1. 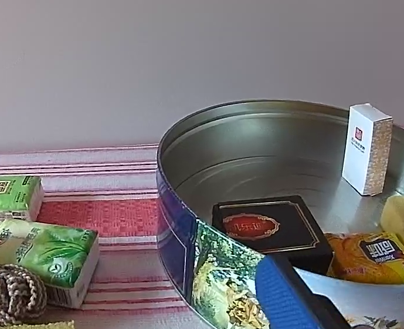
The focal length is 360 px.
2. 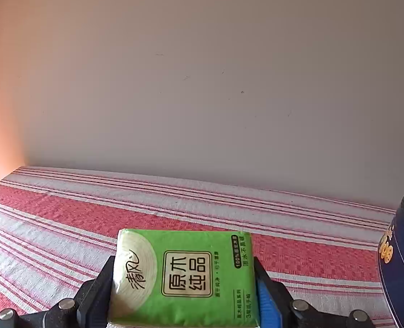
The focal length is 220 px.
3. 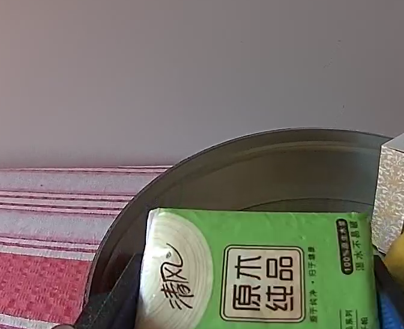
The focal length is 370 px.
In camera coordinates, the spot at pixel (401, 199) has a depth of 9 inches.
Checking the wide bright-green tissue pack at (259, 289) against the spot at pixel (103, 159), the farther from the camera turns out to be the spot at pixel (103, 159).
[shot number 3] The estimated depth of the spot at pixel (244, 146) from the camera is 9 inches.
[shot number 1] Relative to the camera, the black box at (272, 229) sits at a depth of 8 inches.
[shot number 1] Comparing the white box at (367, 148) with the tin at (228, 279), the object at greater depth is the white box.
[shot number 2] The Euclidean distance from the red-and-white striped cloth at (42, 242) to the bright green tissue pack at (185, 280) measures 8 inches.
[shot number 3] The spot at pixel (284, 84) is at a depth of 11 inches.
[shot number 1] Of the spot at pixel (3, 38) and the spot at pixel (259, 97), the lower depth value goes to the spot at pixel (3, 38).
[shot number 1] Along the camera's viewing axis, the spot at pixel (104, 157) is 15 inches out.
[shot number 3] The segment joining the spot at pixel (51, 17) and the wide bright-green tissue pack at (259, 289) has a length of 9 inches.
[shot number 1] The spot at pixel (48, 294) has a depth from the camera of 7 inches.
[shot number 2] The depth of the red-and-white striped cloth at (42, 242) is 8 inches.
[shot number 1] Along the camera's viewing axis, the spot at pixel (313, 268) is 7 inches out.
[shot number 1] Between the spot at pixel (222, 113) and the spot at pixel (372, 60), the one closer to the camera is the spot at pixel (222, 113).
